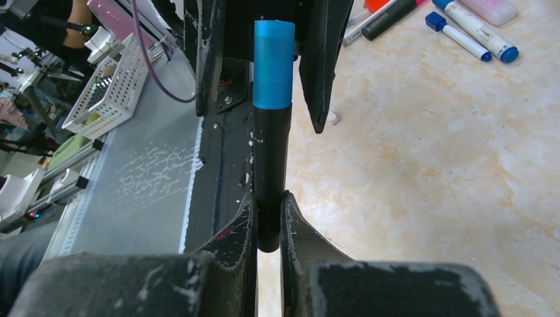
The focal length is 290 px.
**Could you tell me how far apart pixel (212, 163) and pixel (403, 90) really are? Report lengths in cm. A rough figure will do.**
30 centimeters

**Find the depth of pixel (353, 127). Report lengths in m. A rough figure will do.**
0.35 meters

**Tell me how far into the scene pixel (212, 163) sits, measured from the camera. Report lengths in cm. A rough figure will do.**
46 centimeters

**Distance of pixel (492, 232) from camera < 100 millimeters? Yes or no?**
No

